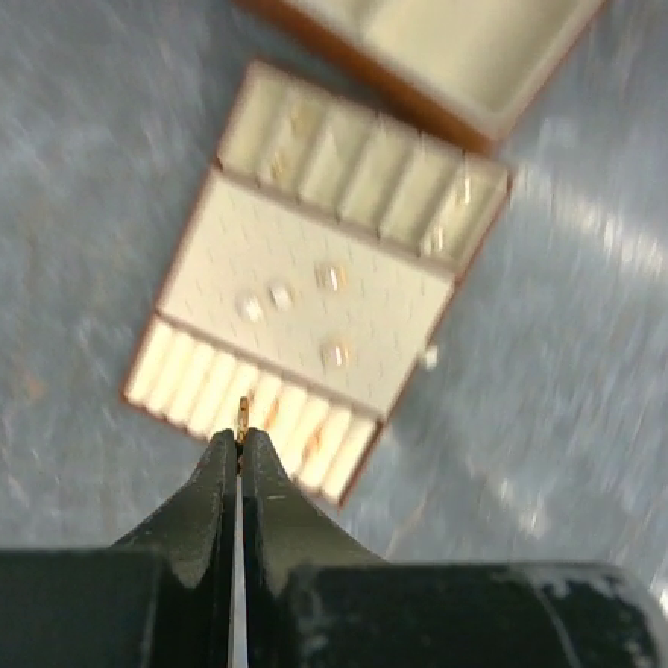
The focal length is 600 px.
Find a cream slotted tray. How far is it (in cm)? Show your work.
Position in the image: (339, 223)
Opposite edges: (186, 234), (428, 339)
Span in the image = √((428 - 186)² + (339 - 234)²) = 264 px
Real span ≈ 15.0 cm
Depth = focal length × real span / span in the image = 600 × 15.0 / 264 = 34.1 cm
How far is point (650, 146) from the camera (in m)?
0.318
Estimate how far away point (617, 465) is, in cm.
35.3
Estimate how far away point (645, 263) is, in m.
0.330
